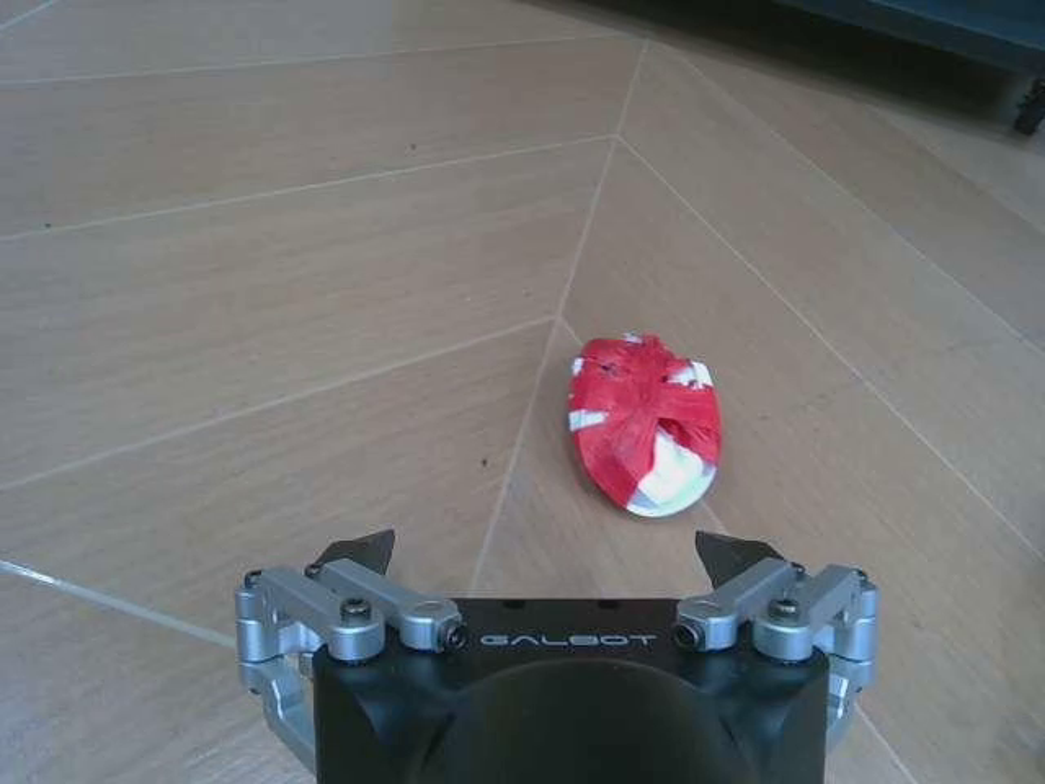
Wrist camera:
The width across the red-and-white wrapper at 644,404 works out to 6.2 cm.
The distance between the camera and the red-and-white wrapper at 644,404 comes out to 27.2 cm.
